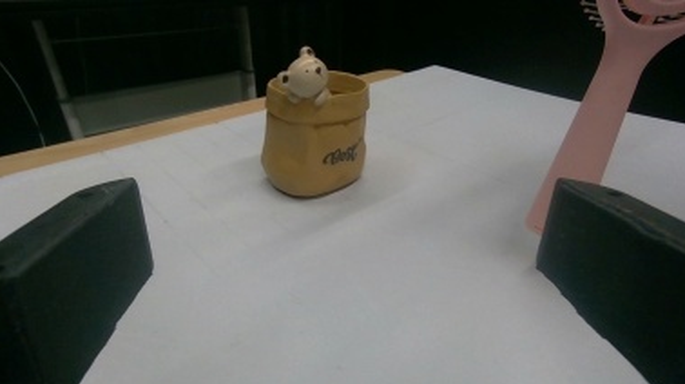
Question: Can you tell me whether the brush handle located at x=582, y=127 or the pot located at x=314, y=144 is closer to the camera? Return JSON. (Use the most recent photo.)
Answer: {"value": "brush handle"}

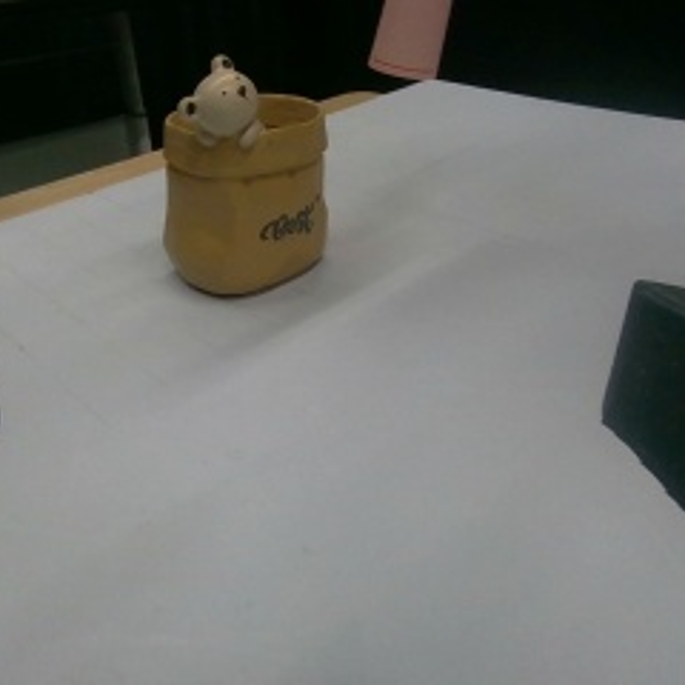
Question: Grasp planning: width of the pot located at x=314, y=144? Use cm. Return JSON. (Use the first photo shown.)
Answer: {"value_cm": 7.3}

